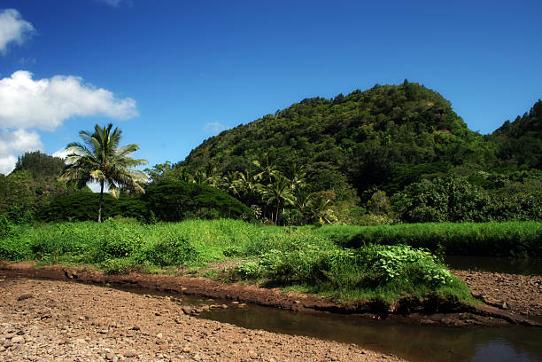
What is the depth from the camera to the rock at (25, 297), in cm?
829.7
